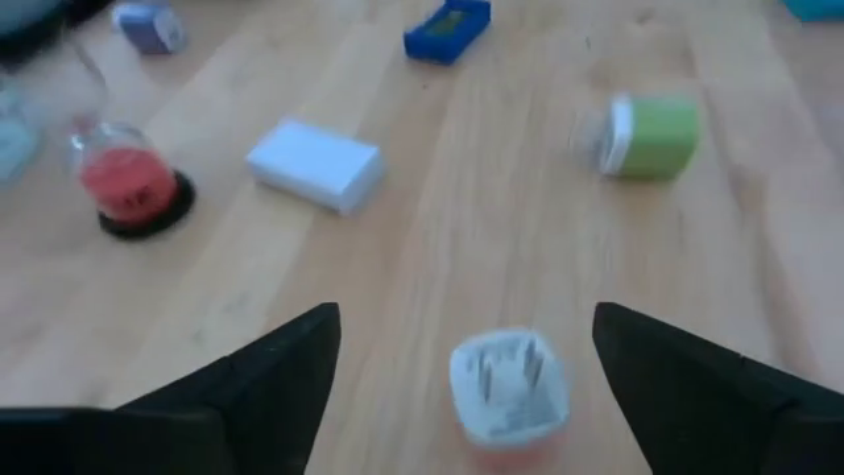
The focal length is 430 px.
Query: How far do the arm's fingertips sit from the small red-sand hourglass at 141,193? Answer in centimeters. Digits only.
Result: 16.9
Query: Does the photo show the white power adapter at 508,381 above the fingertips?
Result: no
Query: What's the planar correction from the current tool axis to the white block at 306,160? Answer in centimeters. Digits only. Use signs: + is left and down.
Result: [+6.7, -2.2]
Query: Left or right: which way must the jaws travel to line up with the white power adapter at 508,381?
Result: right
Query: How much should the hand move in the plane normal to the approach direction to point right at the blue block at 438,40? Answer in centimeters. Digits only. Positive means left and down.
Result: [+0.3, -8.3]
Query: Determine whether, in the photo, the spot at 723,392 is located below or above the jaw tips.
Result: below
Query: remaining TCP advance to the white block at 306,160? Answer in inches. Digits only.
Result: 4.3
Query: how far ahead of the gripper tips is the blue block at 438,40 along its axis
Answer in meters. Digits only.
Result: 0.197
